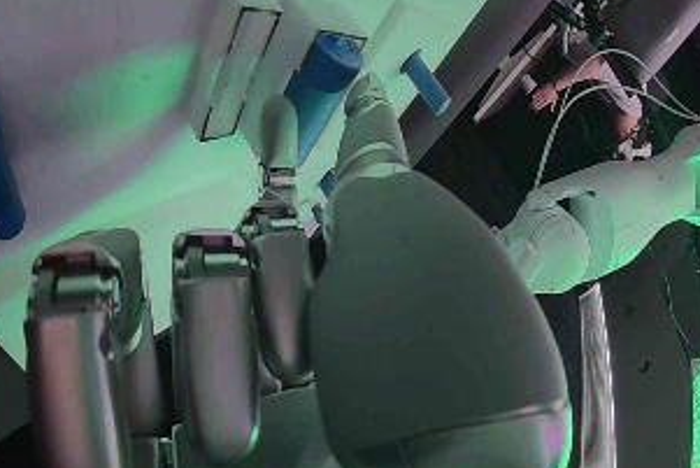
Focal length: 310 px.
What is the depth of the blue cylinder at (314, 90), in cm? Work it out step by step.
True size ≈ 2.2 cm
Edge pixels: (291, 77), (337, 104)
Size in pixels = sqrt((337 - 291)^2 + (104 - 77)^2) = 53 px
Depth = focal length * true size / size in pixels = 310 * 2.2 / 53 = 12.9 cm
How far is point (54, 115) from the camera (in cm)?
7.7
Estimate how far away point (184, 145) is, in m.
0.138
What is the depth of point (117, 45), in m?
0.080
